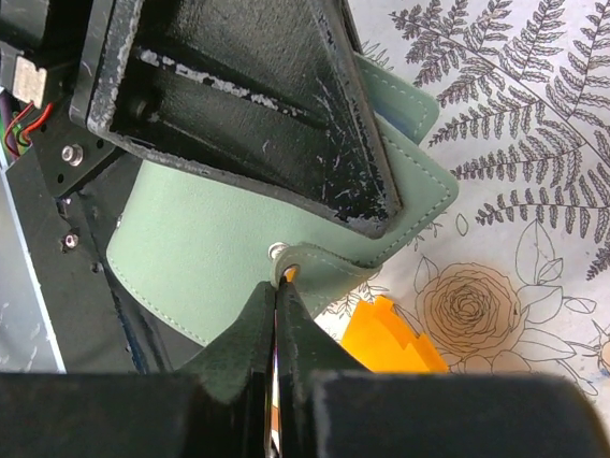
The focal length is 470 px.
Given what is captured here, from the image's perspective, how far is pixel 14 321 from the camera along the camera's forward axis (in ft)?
1.026

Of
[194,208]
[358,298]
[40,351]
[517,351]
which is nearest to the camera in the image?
[194,208]

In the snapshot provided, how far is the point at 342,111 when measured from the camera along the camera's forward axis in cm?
11.6

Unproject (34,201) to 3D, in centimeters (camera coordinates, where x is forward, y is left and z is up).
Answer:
(30.8, 18.6, 1.9)

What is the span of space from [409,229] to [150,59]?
0.275 feet

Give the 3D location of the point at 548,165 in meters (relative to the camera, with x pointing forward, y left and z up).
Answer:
(0.189, -0.096, 0.025)

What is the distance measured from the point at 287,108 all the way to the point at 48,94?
2.08 inches

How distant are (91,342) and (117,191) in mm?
95

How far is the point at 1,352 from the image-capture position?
1.038ft

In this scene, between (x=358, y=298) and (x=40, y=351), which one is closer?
(x=358, y=298)

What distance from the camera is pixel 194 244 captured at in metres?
0.150

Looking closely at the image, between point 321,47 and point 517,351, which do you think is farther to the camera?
point 517,351

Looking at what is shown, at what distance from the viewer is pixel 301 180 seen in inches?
4.93

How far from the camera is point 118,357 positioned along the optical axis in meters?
0.270

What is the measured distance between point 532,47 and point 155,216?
0.163 meters

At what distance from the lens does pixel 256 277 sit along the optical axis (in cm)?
14.9

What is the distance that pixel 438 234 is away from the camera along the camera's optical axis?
0.204 meters

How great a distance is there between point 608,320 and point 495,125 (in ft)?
0.284

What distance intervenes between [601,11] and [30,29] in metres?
0.198

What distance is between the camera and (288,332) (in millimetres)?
99

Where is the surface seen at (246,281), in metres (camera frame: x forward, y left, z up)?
(0.150, 0.019, -0.017)

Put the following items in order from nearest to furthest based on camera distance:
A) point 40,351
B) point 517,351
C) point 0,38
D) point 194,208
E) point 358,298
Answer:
point 0,38 < point 194,208 < point 517,351 < point 358,298 < point 40,351

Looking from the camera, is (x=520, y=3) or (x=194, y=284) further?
(x=520, y=3)
